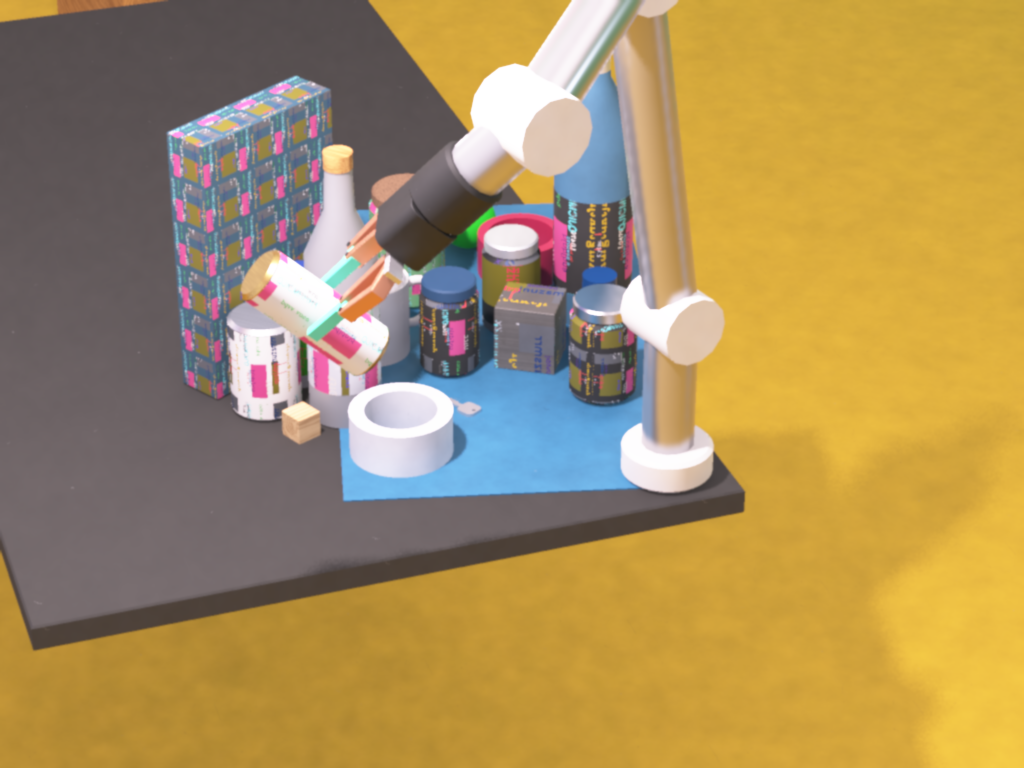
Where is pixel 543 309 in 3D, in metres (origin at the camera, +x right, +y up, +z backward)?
(0.034, 0.079, -2.900)

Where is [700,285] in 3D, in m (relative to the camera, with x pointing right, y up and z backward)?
(0.318, 0.166, -4.589)

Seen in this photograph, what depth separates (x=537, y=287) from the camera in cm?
294.1

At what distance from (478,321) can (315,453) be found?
0.245m

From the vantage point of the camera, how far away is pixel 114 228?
3.221m

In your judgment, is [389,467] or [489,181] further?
[389,467]

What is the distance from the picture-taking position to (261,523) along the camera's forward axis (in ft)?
8.808

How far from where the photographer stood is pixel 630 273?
3.014 metres

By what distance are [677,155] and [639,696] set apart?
4.068 feet

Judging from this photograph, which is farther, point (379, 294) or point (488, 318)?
point (488, 318)

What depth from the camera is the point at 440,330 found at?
9.476ft

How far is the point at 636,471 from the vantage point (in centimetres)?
272.9

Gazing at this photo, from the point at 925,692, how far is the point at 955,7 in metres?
2.342

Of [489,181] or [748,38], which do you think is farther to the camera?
[748,38]

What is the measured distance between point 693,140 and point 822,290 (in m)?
0.605

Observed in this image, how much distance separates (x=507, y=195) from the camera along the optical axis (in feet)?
10.819

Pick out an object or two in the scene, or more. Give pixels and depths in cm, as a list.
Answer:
- can (307,306): 239.3 cm

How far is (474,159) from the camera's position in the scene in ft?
7.498
